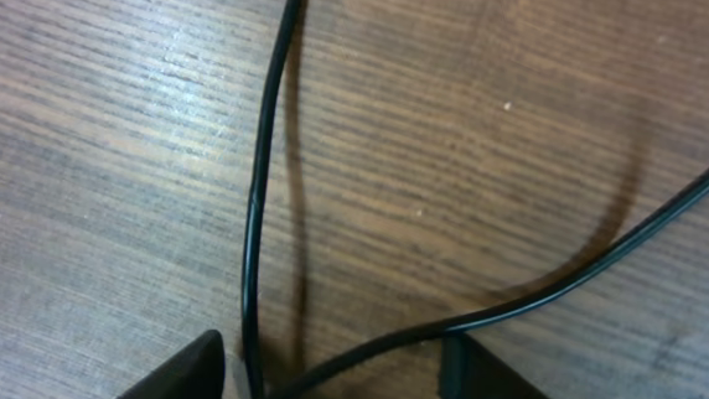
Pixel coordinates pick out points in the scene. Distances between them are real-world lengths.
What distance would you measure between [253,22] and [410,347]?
9.1 cm

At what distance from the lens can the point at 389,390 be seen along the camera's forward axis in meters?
0.100

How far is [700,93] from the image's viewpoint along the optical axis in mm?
96

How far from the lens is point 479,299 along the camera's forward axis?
0.325ft

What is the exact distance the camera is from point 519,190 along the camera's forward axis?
98mm

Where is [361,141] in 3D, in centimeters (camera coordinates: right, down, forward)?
(0.2, -1.4, 10.1)

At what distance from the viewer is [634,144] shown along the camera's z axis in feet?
0.318

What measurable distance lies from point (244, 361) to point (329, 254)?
3.6 cm

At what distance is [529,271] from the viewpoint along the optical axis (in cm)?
9.8

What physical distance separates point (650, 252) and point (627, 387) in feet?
0.107

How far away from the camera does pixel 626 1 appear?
0.097 meters

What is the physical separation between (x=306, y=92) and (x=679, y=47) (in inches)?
3.48

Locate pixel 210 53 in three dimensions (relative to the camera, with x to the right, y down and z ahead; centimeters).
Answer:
(-3.7, -3.8, 10.3)

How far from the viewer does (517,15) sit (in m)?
0.098

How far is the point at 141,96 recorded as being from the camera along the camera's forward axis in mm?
104

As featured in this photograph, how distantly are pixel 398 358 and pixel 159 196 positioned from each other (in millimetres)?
74

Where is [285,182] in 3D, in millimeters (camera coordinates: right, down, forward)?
(-18, -4, 102)
